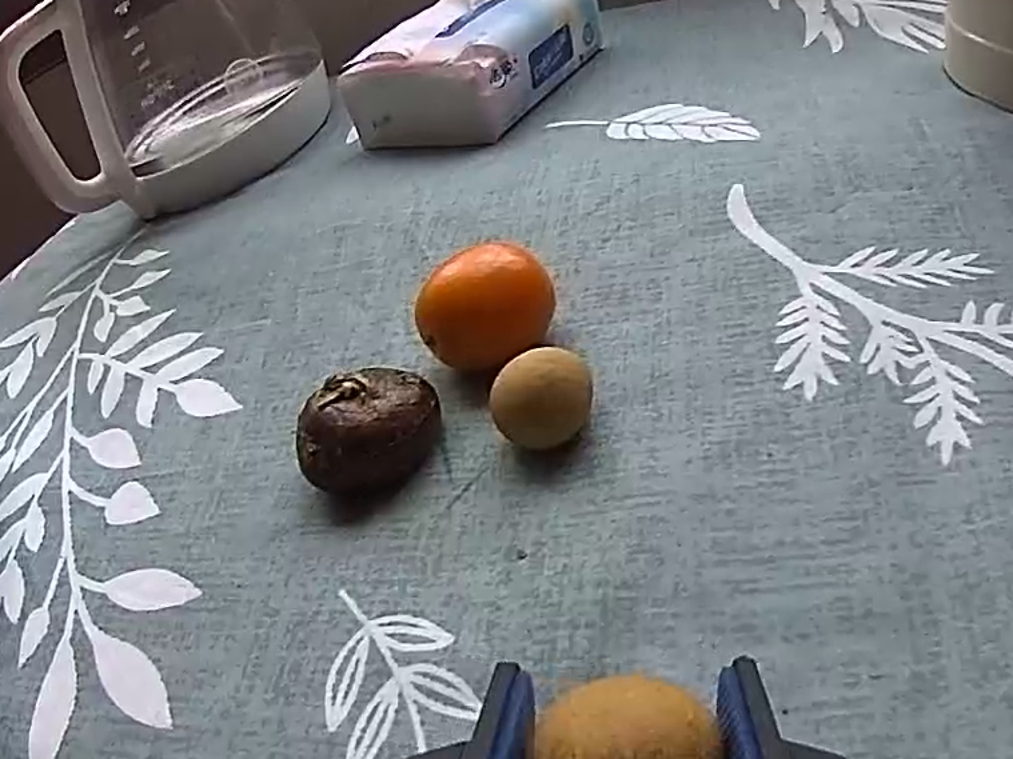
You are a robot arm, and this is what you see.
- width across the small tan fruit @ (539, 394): 3 centimeters
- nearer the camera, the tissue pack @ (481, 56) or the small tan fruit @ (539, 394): the small tan fruit
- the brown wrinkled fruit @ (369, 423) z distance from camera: 21 centimeters
